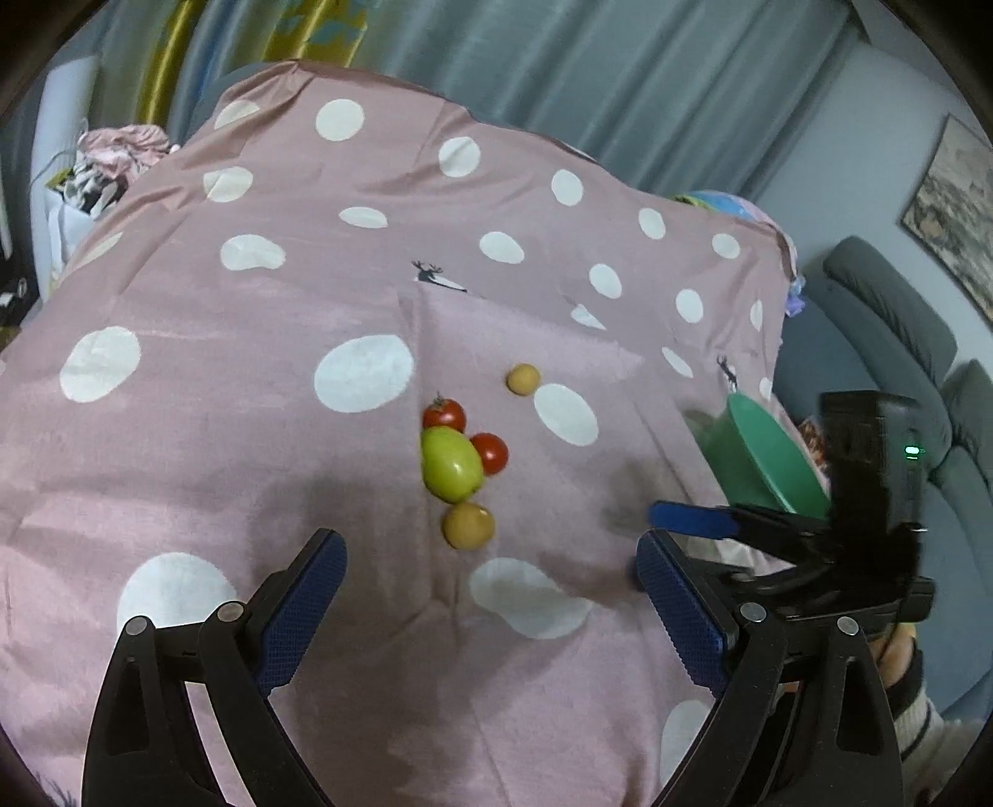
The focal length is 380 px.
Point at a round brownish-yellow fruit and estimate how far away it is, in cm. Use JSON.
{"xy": [468, 526], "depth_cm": 19.8}
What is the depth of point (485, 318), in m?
0.344
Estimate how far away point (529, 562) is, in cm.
22.1
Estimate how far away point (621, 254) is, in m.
0.623
